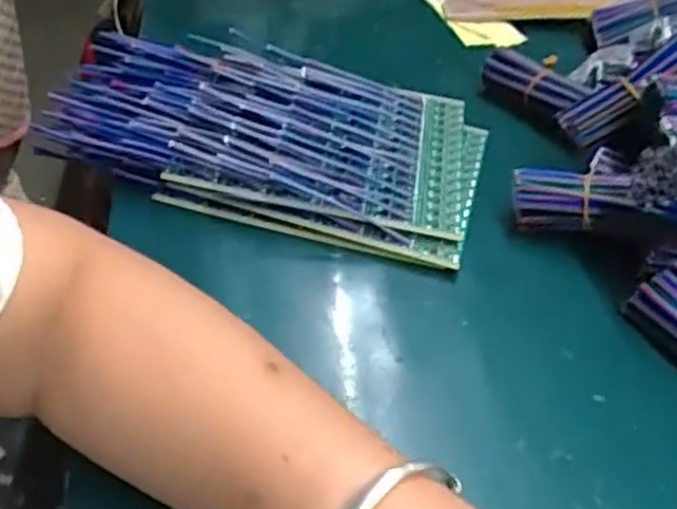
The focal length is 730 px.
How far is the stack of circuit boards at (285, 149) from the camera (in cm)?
52.8
